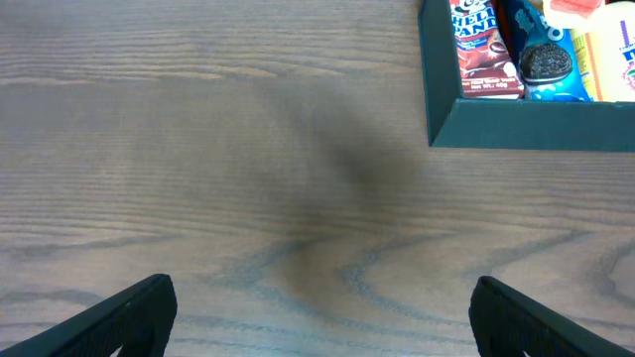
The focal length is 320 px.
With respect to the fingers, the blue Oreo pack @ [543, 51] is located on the right.
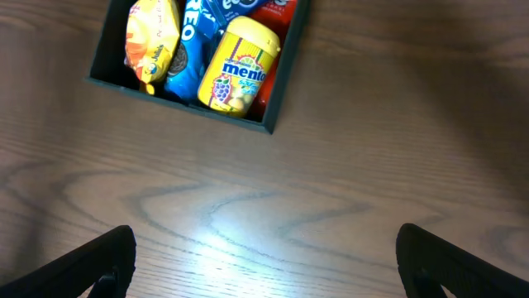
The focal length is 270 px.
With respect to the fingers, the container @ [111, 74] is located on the left.
